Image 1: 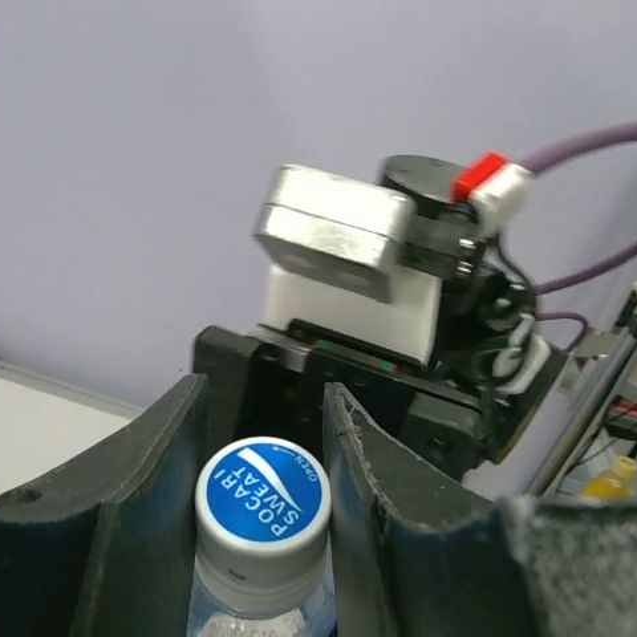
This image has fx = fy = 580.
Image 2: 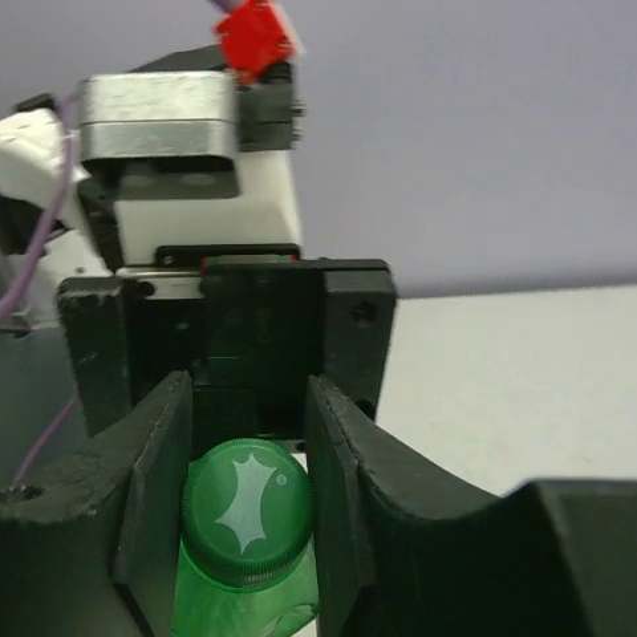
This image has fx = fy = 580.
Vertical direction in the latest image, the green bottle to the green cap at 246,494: up.
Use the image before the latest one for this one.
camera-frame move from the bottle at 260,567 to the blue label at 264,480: 0.1 cm right, 1.6 cm up and 0.7 cm forward
